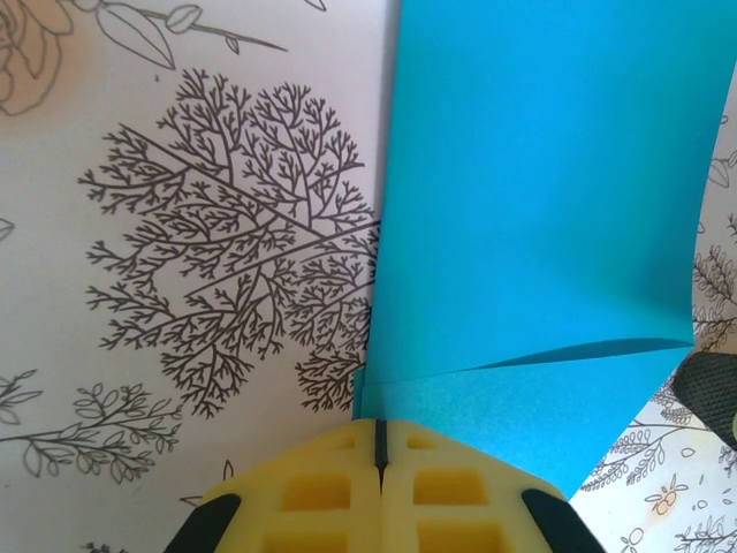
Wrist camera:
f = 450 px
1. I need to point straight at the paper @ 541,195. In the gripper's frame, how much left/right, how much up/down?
Right by 3.7 cm; up by 4.4 cm
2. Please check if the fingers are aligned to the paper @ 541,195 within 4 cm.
Nope
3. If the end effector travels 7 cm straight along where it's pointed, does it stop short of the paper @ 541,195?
Nope
